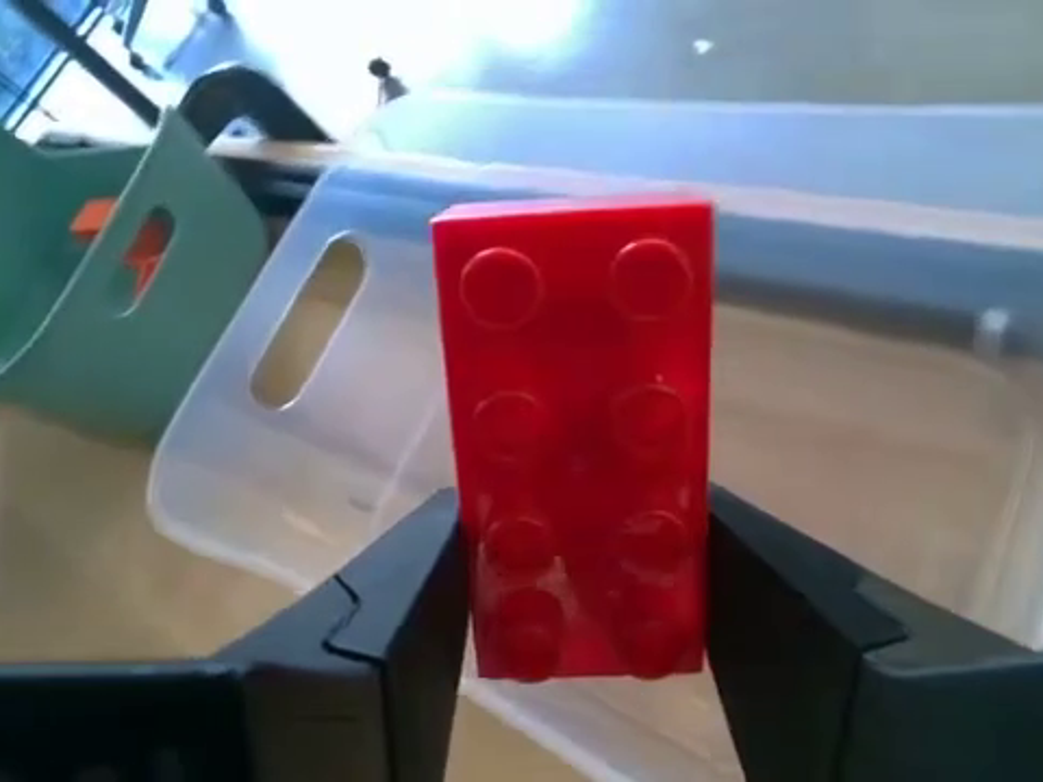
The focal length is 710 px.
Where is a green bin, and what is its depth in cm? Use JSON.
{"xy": [3, 259], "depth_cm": 38.6}
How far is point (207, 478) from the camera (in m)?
0.201
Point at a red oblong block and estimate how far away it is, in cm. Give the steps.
Pixel: (572, 435)
Endpoints: (572, 201), (581, 677)
Size in pixels = √((581 − 572)² + (677 − 201)²) = 476 px
Physical size ≈ 6.1 cm
Depth = focal length × physical size / size in pixels = 710 × 6.1 / 476 = 9.1 cm
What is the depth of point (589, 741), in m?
0.185
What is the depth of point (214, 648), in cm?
25.0
